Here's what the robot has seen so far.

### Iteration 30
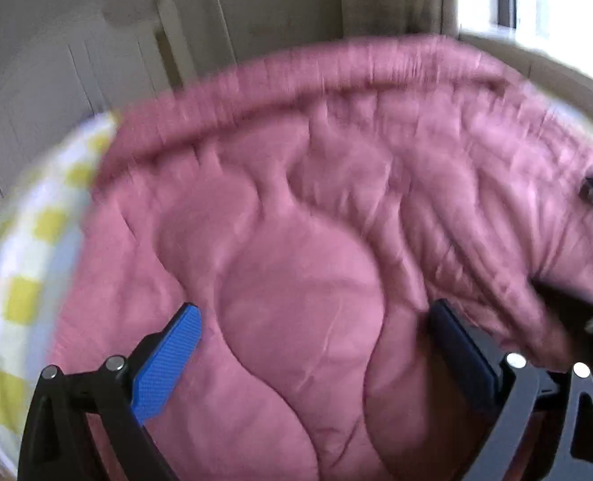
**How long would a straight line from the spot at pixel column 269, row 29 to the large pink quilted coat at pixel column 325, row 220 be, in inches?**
approximately 54.6 inches

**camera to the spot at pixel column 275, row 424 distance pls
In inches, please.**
approximately 3.4 inches

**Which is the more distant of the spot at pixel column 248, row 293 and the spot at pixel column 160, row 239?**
the spot at pixel column 160, row 239

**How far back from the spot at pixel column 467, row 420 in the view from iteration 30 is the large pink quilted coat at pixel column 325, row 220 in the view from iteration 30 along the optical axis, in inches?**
approximately 2.9 inches

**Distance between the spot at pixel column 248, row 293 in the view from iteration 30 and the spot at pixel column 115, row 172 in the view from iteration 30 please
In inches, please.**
approximately 8.6 inches


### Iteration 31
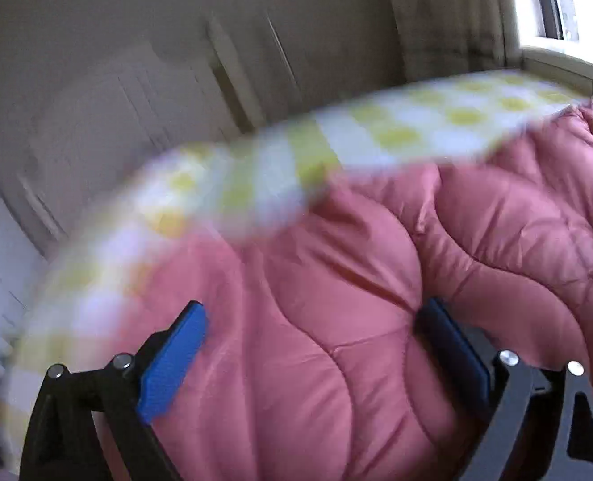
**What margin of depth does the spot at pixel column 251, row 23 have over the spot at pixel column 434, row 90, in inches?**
approximately 21.6 inches


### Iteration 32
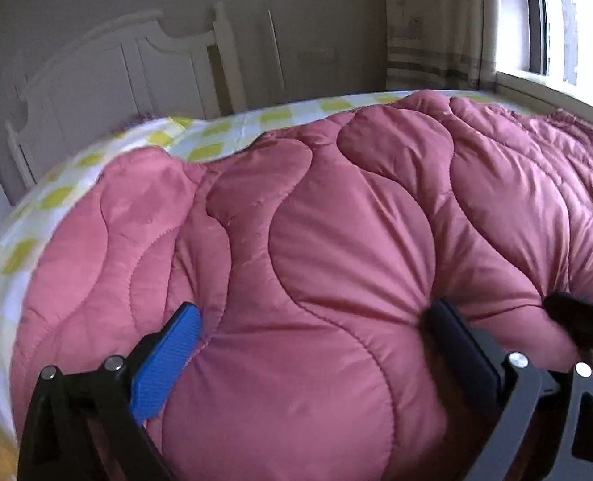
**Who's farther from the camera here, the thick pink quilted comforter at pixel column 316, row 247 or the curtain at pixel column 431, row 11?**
the curtain

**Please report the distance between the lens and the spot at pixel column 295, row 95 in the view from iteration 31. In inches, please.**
approximately 50.2 inches

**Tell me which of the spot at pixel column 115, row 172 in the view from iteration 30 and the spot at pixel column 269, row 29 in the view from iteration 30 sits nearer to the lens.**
the spot at pixel column 115, row 172 in the view from iteration 30

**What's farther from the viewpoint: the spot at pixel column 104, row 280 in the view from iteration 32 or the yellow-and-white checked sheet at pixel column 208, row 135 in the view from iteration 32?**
the yellow-and-white checked sheet at pixel column 208, row 135 in the view from iteration 32

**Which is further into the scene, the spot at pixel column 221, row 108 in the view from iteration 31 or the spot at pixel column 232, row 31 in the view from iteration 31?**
the spot at pixel column 221, row 108 in the view from iteration 31

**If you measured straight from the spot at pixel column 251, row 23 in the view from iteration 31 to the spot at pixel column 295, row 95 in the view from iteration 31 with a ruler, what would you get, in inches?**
approximately 17.7 inches

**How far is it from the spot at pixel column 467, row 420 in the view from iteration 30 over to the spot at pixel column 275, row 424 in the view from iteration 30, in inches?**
approximately 2.9 inches

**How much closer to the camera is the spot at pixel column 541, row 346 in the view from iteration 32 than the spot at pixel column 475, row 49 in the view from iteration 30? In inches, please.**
16.3 inches

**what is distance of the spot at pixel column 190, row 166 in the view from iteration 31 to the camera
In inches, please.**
approximately 21.9 inches

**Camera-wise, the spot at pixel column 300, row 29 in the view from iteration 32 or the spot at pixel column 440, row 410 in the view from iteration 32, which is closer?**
the spot at pixel column 440, row 410 in the view from iteration 32

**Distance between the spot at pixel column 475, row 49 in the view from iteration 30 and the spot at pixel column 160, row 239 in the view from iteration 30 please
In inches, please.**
approximately 32.2 inches

